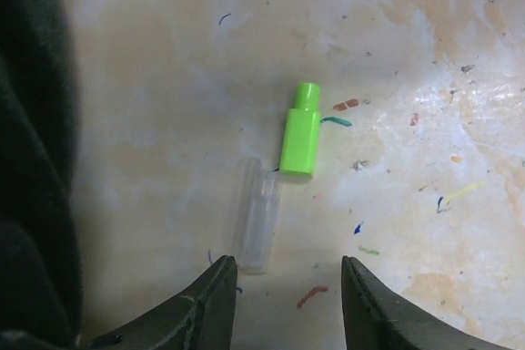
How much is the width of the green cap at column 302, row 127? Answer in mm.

12 mm

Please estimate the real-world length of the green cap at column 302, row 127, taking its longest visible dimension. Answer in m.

0.035 m

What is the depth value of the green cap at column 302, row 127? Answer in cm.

14.9 cm

